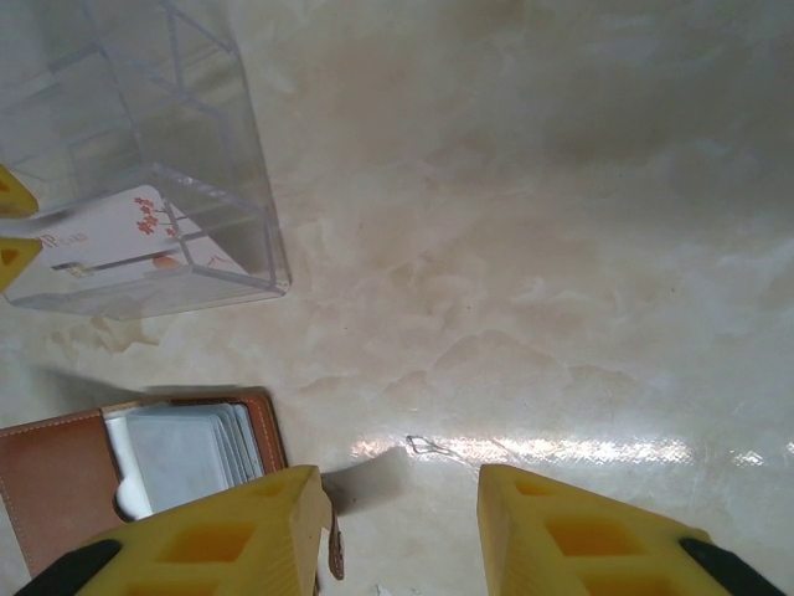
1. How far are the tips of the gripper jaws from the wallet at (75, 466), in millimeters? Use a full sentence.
The wallet at (75, 466) sits 237 mm from the gripper's fingertips.
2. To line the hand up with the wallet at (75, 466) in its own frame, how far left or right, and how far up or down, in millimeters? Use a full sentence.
Aligning the claw with the wallet at (75, 466) in gripper coordinates takes 168 mm left and 113 mm down.
